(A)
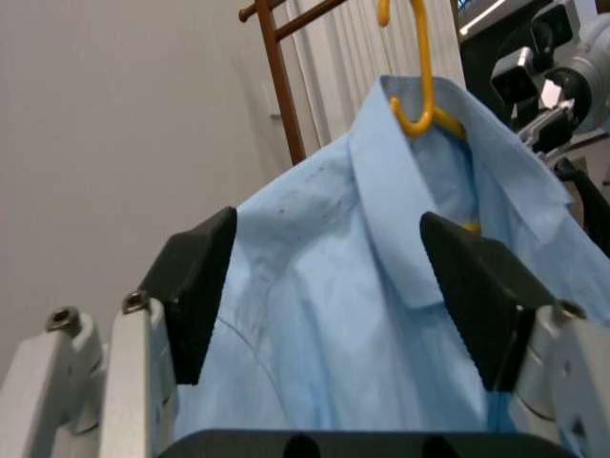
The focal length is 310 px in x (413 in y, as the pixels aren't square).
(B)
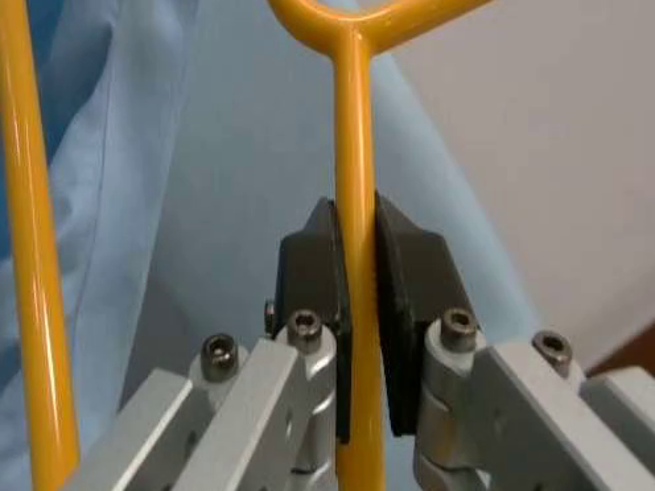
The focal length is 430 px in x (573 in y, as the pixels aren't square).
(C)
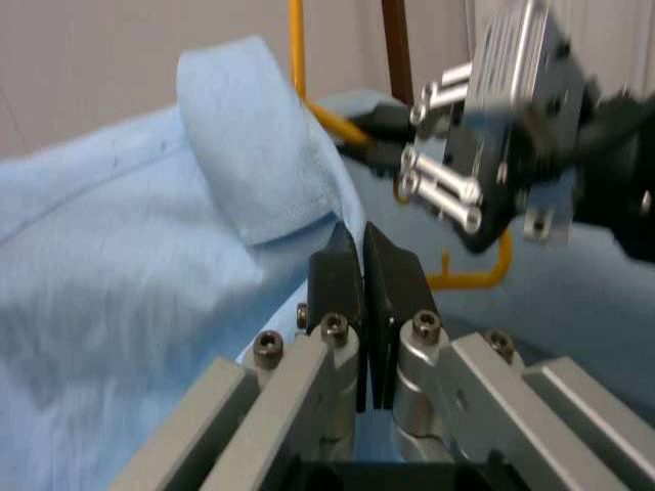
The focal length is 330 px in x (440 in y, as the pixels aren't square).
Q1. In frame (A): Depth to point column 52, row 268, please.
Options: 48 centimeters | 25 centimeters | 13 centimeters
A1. 48 centimeters

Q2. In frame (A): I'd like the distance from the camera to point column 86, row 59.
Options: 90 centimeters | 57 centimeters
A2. 57 centimeters

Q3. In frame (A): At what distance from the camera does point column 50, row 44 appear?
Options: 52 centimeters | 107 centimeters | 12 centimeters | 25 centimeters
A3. 52 centimeters

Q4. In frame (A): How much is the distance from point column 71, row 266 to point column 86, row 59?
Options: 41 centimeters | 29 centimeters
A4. 29 centimeters

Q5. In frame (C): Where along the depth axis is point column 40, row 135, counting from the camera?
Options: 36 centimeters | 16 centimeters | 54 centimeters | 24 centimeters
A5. 54 centimeters

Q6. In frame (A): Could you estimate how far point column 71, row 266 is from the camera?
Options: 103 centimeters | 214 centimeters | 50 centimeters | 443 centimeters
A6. 50 centimeters

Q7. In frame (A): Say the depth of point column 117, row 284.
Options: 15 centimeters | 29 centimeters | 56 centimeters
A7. 56 centimeters

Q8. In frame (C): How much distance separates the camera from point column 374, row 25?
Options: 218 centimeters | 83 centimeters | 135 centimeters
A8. 83 centimeters

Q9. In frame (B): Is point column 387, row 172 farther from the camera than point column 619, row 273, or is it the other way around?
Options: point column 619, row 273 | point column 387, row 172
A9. point column 619, row 273

